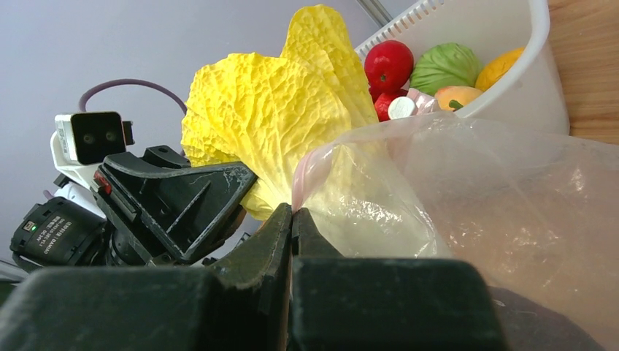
will need to grip the round red fruit at pixel (390, 60), how wide is it
A) 0.074 m
B) 0.112 m
Answer: A
At what distance from the camera does the round red fruit at pixel (390, 60) appear?
A) 0.228 m
B) 0.111 m
C) 0.054 m
D) 0.470 m
Answer: D
How far is it from the white basket at pixel (495, 25) over to the round red fruit at pixel (390, 60)?
A) 0.141 m
B) 0.069 m
Answer: A
Range to the white basket?
A) 0.716 m
B) 0.417 m
Answer: B
Give me the range from the camera to the green cabbage.
A) 0.431 m
B) 0.304 m
Answer: A
